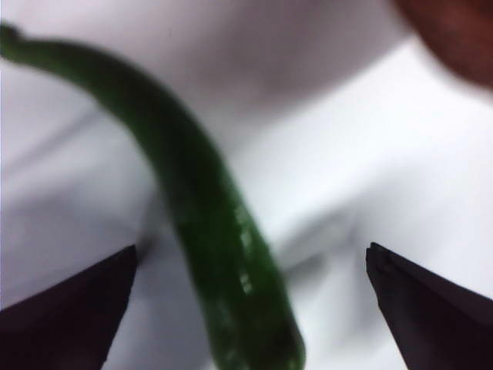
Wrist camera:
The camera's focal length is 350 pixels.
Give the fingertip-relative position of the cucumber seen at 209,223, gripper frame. Left: 1.5 cm, up: 1.7 cm, back: 0.6 cm
